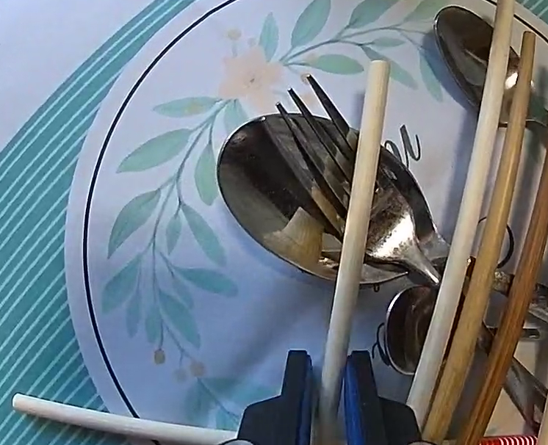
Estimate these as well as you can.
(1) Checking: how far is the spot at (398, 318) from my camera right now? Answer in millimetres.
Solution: 126
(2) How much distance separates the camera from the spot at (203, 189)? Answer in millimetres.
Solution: 132
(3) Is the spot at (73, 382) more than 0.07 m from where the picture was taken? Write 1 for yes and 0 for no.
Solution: 1
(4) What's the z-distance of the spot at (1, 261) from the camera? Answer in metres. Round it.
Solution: 0.13
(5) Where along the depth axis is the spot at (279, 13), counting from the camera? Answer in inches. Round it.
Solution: 5
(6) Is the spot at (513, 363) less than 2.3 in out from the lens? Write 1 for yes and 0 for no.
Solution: 0
